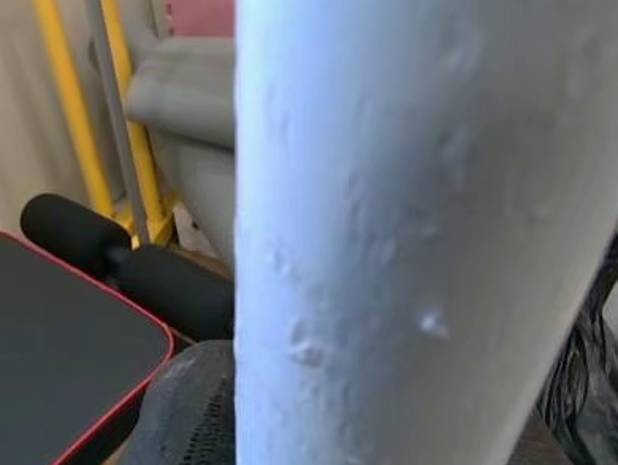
the surface at 91,246 z distance from camera: 0.569 meters.
the surface at 175,103 depth estimate: 1.012 meters.
the surface at 143,289 depth from viewpoint: 0.515 meters.
nearest to cam (the surface at 564,110|the surface at 149,395): The surface at 564,110.
depth to the surface at 132,121: 1.056 meters.
